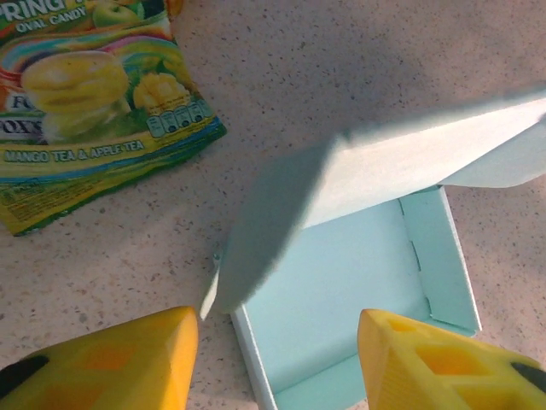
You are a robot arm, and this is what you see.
Q: Required end-effector translation to the packet at <103, 107>?
A: Go 98 mm left, 38 mm up and 119 mm forward.
Q: Side offset from my fingertips to the paper box at <344, 231>?
A: 50 mm right.
Q: I want to know how far the paper box at <344, 231> is from the camera.
A: About 250 mm from the camera.
